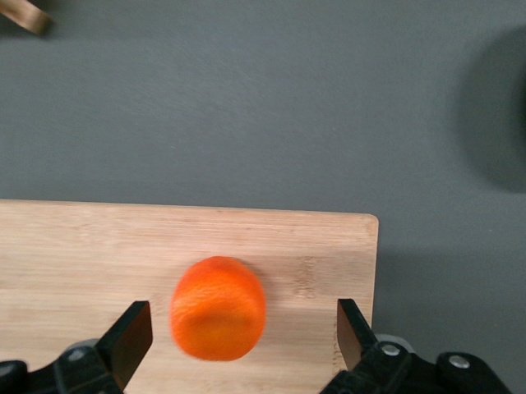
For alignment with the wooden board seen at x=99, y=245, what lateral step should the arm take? Left by 12.8 cm
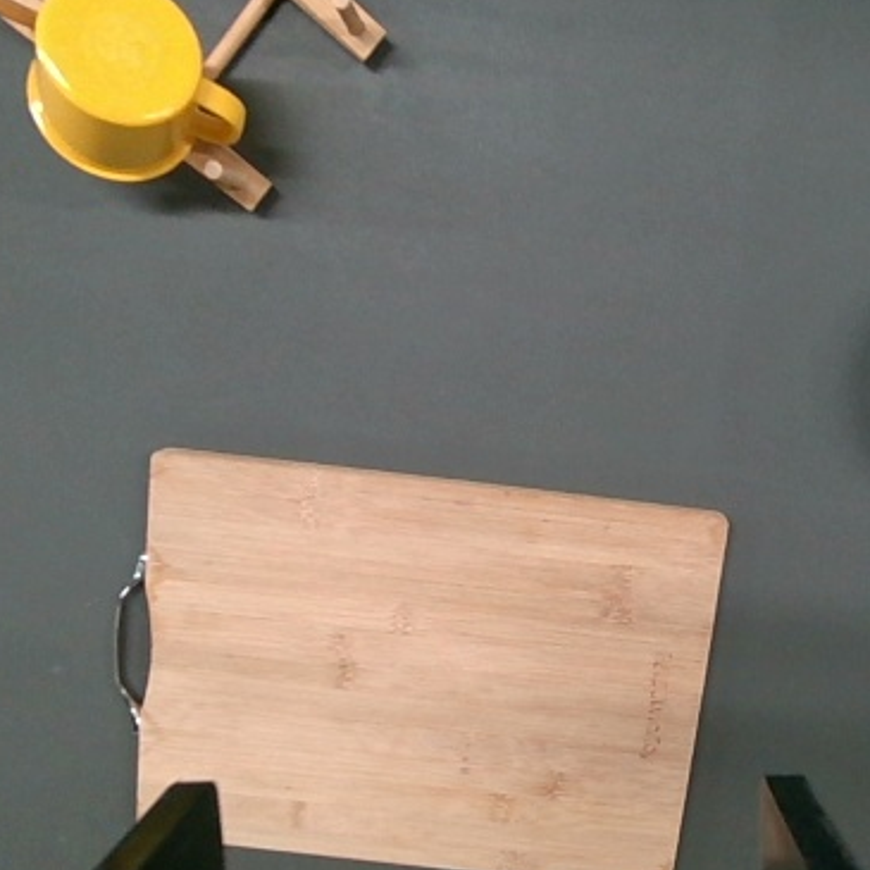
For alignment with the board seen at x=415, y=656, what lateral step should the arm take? Left by 7.1 cm
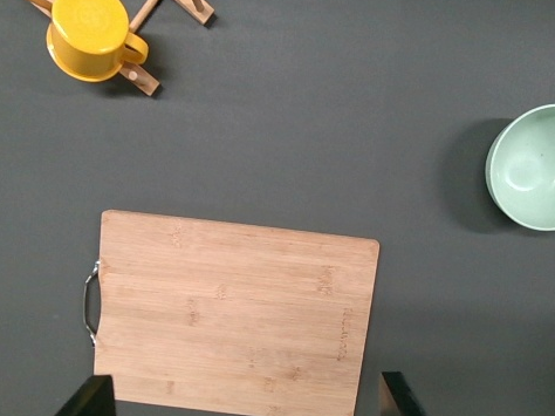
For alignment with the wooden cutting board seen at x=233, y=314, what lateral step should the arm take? Left by 4.4 cm
